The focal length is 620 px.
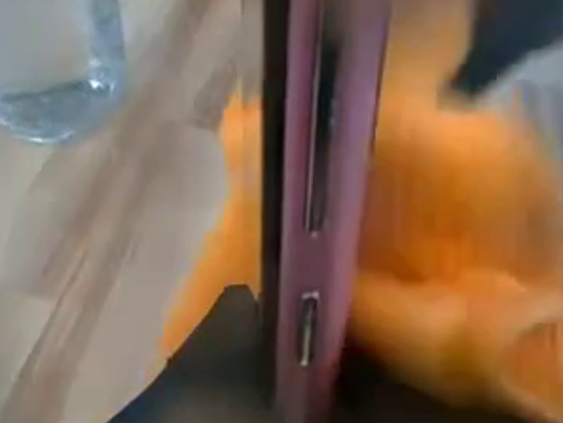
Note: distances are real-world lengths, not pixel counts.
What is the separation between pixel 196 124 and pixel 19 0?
0.384 feet

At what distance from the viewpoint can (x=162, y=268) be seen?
0.939ft

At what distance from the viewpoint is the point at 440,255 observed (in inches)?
3.95

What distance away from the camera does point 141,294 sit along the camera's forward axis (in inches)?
10.85

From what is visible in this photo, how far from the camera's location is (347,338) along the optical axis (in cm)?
8.0

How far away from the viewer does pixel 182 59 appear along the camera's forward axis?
400mm

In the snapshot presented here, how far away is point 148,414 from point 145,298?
21.9 cm

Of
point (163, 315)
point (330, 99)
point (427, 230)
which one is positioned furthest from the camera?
point (163, 315)

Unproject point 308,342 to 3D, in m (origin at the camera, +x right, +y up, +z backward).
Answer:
(0.003, -0.016, -0.075)

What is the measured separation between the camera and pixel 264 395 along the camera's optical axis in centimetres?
7.7

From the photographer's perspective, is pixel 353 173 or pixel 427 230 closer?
pixel 353 173

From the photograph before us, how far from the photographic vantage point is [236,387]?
0.226ft

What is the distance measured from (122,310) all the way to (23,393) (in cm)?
5.4

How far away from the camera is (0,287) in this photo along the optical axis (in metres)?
0.270

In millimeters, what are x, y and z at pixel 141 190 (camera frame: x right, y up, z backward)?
(-74, 11, -318)

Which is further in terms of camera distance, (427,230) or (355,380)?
(427,230)

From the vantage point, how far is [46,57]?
30.9cm

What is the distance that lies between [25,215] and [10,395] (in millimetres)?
98

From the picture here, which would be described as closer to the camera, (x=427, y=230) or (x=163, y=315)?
(x=427, y=230)

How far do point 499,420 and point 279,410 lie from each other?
26 millimetres

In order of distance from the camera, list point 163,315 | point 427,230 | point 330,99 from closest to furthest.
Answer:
point 330,99 < point 427,230 < point 163,315

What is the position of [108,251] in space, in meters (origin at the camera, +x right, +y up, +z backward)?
(-0.084, -0.019, -0.290)
